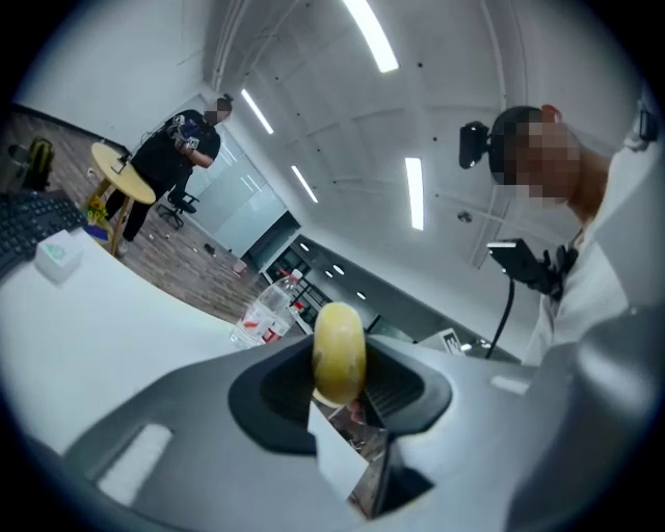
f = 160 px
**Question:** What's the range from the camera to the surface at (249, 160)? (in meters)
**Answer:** approximately 3.73 meters

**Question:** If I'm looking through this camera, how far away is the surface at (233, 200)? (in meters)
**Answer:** approximately 3.89 meters

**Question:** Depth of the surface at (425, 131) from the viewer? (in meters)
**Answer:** approximately 1.74 meters

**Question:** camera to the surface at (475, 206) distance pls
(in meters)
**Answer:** approximately 1.99 meters

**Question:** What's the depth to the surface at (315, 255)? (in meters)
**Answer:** approximately 5.91 meters

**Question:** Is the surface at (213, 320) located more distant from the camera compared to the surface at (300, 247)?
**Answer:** no

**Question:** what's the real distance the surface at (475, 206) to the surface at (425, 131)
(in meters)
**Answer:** approximately 1.45 meters

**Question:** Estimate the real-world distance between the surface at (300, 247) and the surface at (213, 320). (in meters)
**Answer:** approximately 5.51 meters

